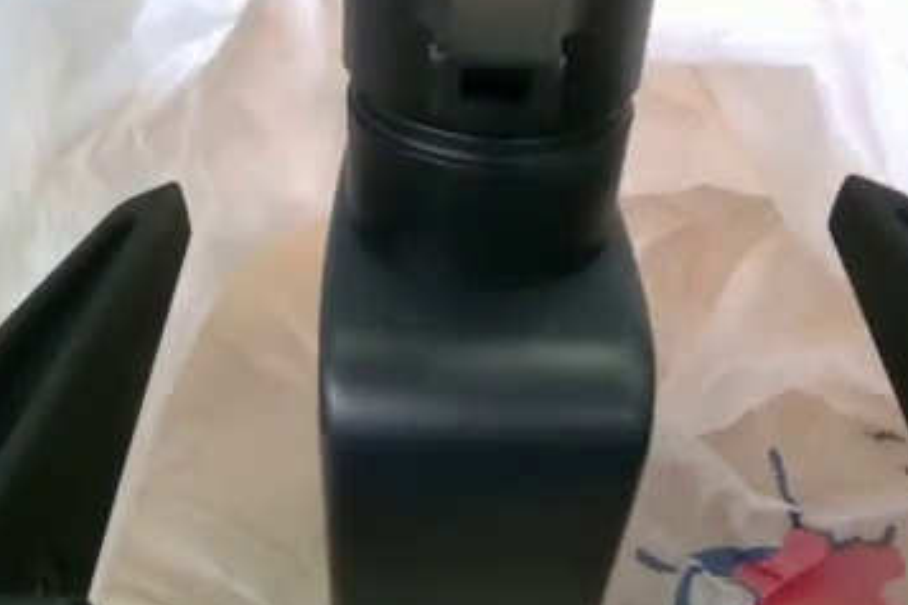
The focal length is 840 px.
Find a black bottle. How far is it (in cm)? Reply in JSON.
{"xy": [489, 359], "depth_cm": 9.5}
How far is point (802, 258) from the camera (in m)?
0.208
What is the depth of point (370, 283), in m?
0.102
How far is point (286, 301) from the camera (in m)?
0.203
